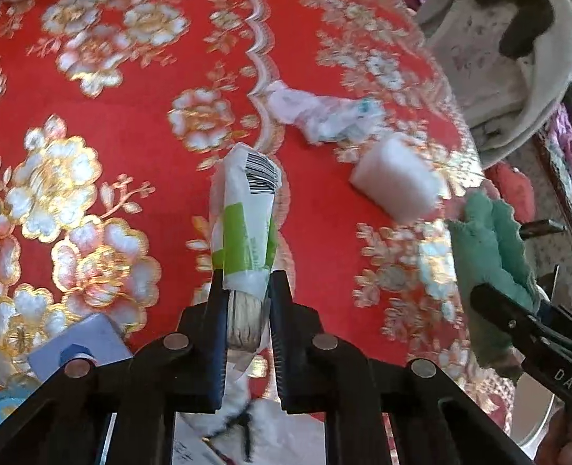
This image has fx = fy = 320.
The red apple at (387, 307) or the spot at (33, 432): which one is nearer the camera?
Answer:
The camera can't see the red apple from here.
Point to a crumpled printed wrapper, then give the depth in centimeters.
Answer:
(320, 115), 21 centimeters
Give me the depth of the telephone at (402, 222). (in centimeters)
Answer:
I can't spot any telephone.
